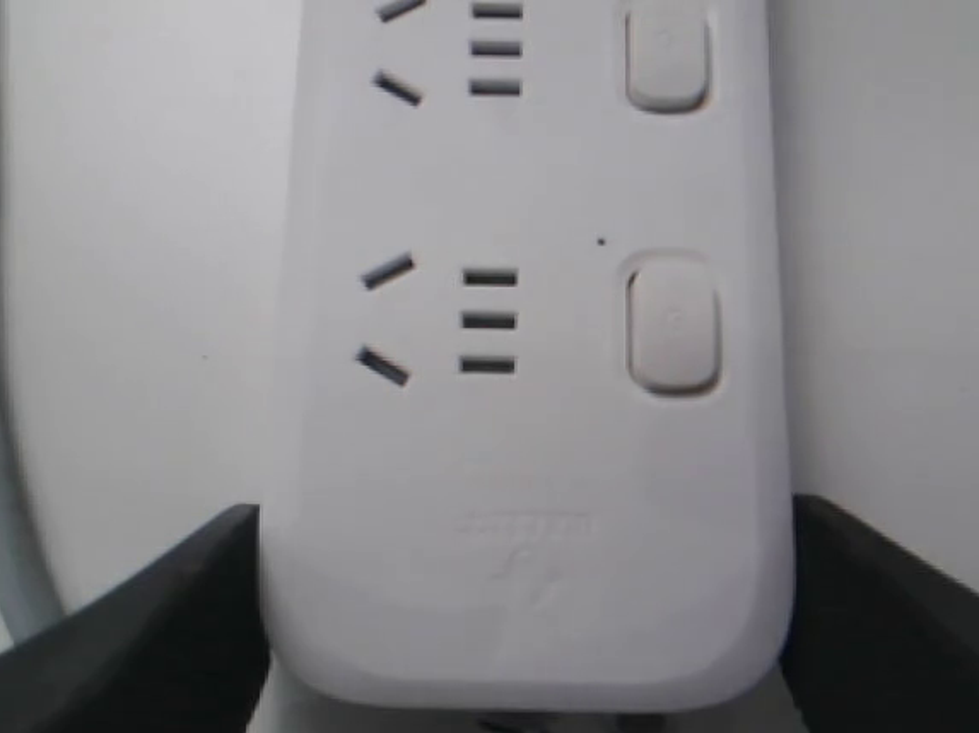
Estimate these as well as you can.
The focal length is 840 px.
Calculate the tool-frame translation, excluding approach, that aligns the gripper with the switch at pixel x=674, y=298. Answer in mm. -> 20 mm to the right; 41 mm up.
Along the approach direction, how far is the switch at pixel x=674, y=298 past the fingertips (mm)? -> 9 mm.
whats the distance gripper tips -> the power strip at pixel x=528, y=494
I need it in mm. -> 22 mm.
